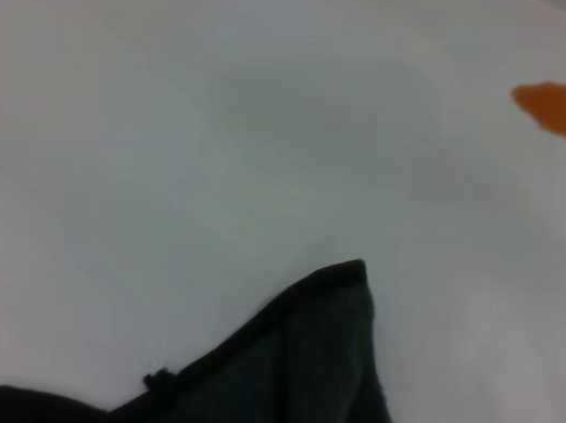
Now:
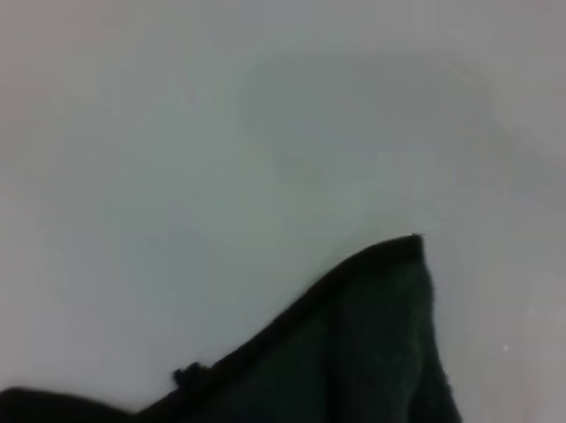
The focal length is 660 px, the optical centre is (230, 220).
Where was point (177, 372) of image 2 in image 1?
[147, 377]
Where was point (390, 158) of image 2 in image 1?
[342, 190]
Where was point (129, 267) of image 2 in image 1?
[107, 281]
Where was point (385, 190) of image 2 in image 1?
[336, 218]
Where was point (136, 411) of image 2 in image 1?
[109, 410]
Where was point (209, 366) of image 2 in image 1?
[175, 372]
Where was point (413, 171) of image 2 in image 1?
[362, 202]
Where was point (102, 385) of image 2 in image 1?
[80, 386]
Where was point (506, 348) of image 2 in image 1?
[435, 360]
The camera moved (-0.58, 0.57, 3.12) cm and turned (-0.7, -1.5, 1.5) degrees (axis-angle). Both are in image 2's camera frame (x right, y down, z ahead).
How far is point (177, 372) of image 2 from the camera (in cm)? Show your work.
Same point in image 1: (147, 377)
Lens distortion: small
Without the rotation = (147, 377) rotated by (0.7, 1.5, -1.5) degrees = (169, 370)
Disparity in x = 169 − 177 = -8 px, too small to triangulate
Depth by eye ≈ 21.3 cm
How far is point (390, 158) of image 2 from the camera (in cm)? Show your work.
Same point in image 1: (342, 190)
Lens distortion: small
Without the rotation = (342, 190) rotated by (0.7, 1.5, -1.5) degrees = (359, 179)
Disparity in x = 359 − 390 = -31 px
Pixels from centre = 359 − 230 = 129 px
Depth = (focal length × move right − pixels from centre × move ahead) / disparity = (660 × (-0.58) − 129 × 3.12) / (-31) = (-382.8 − 402.48) / (-31) = -785.28 / (-31) = 25.3 cm
